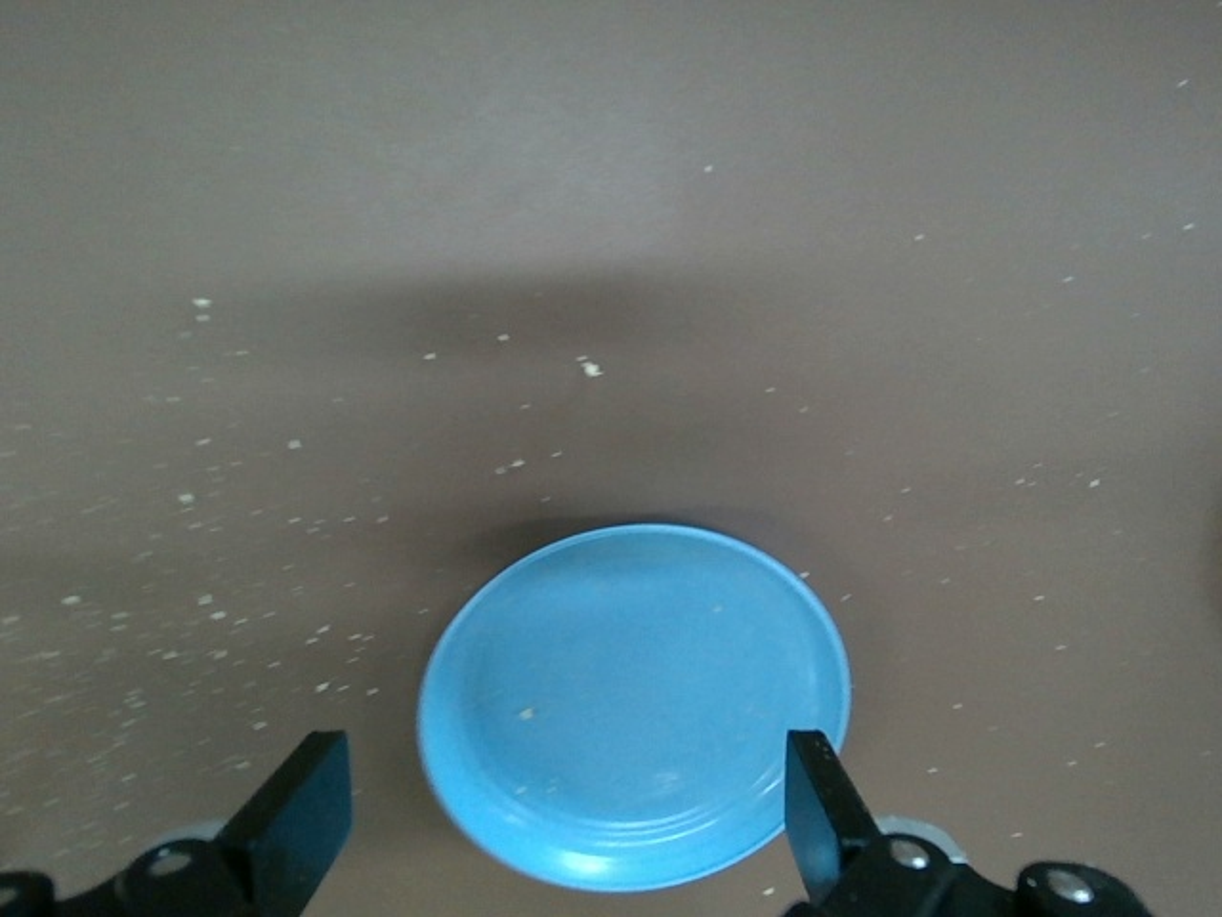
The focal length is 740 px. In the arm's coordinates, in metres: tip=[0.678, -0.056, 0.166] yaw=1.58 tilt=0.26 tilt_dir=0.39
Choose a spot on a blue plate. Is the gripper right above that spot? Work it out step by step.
Blue plate: pixel (634, 703)
Going straight down, the gripper lands at: (553, 481)
Gap right in the picture ≈ 0.033 m
Gap up in the picture ≈ -0.114 m
Picture right, in the arm's axes = (cos(yaw), sin(yaw)) = (cos(1.58), sin(1.58)) = (-0.009, 1.000)
Picture up, in the arm's axes = (-sin(yaw), cos(yaw)) = (-1.000, -0.009)
Move = gap right * picture right + gap up * picture up = 0.033 * (-0.009, 1.000) + (-0.114) * (-1.000, -0.009) = (0.114, 0.034) m
Target = tip + move = (0.678, -0.056) + (0.114, 0.034) = (0.792, -0.022) m
Distance to move = sqrt(0.114^2 + 0.034^2) = 0.119 m
Lined up (within 0.02 m)? 0.119 >= 0.02, so no
